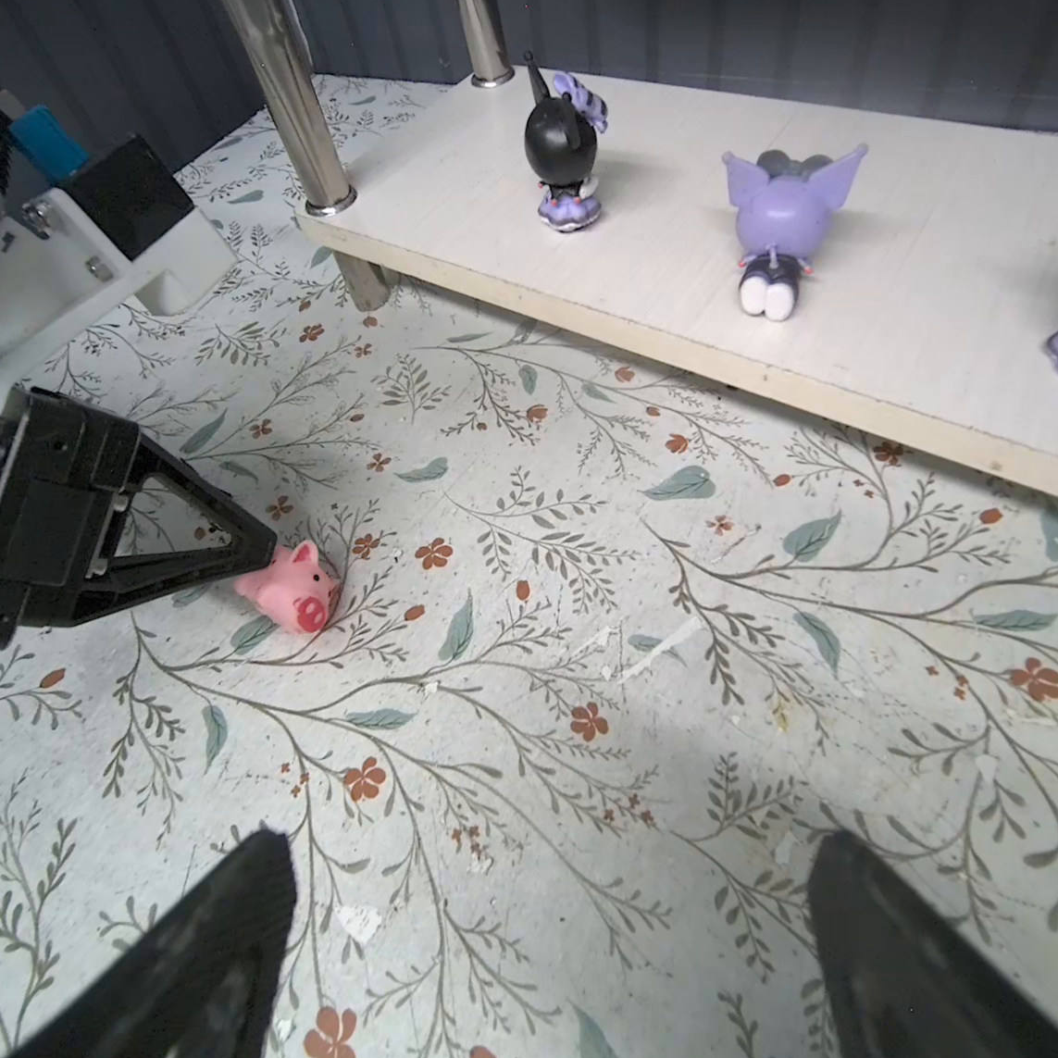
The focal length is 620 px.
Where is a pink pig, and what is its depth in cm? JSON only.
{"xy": [292, 589], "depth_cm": 26.1}
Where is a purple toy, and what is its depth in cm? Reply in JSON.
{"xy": [785, 195], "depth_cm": 24.1}
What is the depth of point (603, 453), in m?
0.313
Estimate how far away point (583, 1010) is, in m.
0.190
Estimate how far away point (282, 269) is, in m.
0.455
